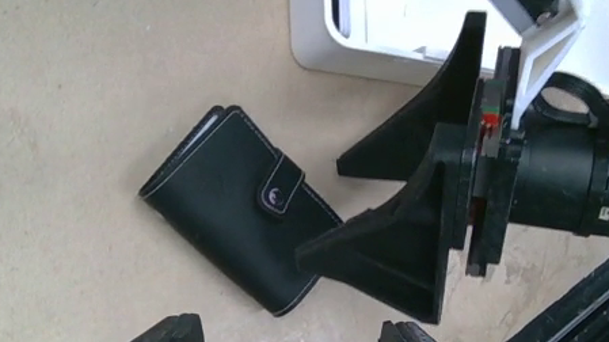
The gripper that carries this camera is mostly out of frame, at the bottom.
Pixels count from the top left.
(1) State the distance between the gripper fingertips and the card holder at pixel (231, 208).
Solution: 17.7 cm.
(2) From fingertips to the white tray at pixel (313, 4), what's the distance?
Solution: 24.1 cm.
